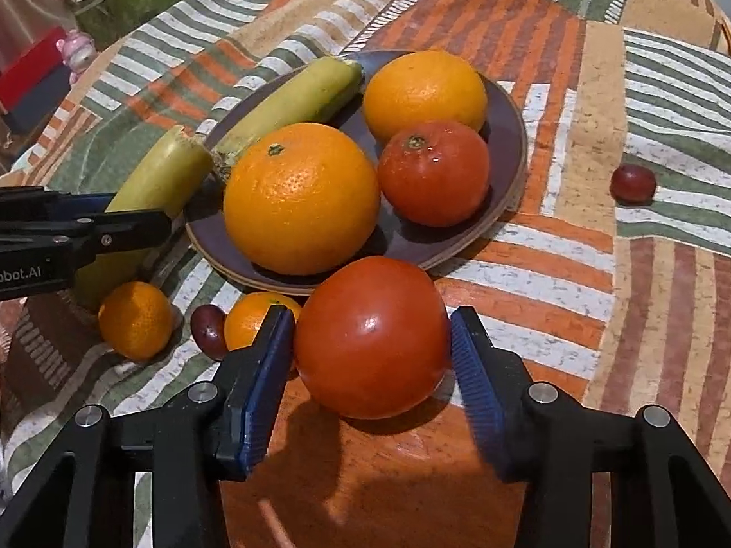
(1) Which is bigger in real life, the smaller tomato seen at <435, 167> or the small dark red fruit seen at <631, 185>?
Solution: the smaller tomato
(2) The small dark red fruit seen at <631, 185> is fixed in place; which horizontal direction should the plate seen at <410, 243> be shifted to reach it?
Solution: right
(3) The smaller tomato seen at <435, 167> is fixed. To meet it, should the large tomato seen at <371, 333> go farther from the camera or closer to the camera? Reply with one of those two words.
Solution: farther
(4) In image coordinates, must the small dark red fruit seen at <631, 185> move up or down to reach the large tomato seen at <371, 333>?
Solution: down
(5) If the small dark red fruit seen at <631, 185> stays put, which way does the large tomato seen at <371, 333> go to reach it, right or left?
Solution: right
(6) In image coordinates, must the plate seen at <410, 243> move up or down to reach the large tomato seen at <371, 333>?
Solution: down
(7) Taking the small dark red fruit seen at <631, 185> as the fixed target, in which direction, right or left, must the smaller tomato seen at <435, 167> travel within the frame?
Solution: right
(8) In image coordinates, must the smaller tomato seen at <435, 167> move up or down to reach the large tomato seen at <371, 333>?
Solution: down
